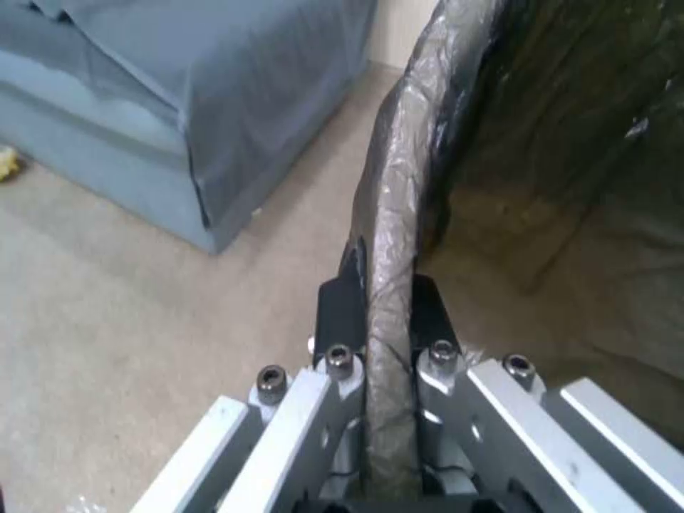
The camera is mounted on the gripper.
Between point column 90, row 226 and point column 360, row 157, the more distant from the lens is point column 360, row 157.
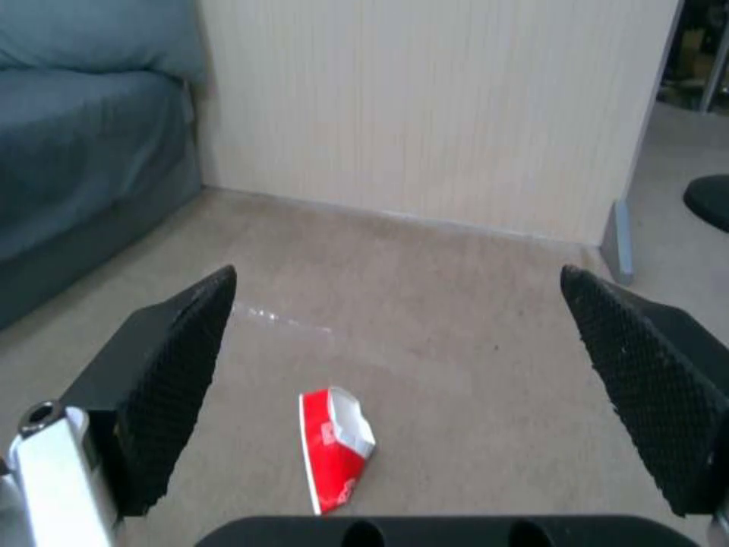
Between the carton at column 334, row 444 and point column 233, row 26, the more distant from the lens is point column 233, row 26.
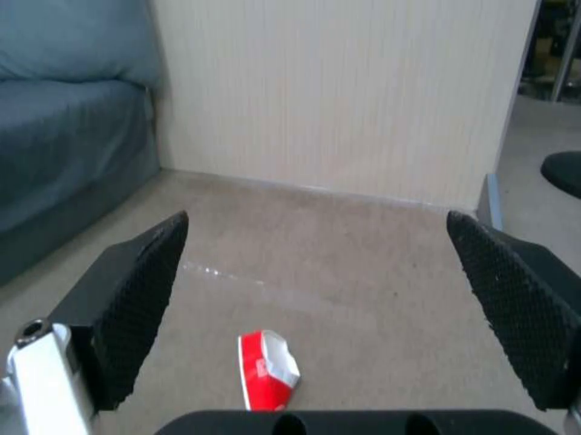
Between point column 199, row 193 and the carton at column 267, row 368, the more distant from the lens is point column 199, row 193.
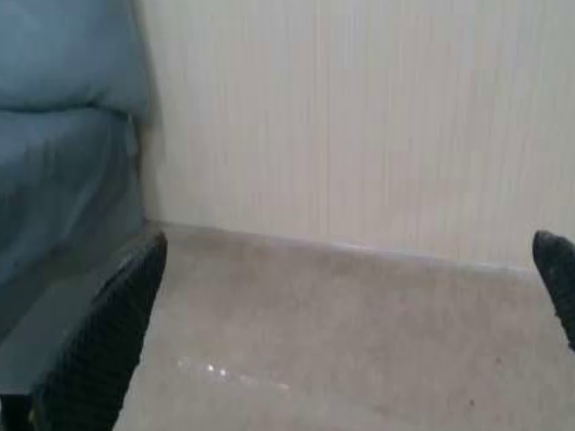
Between point column 378, row 386 and point column 422, row 326, the more distant from the lens is point column 422, row 326.
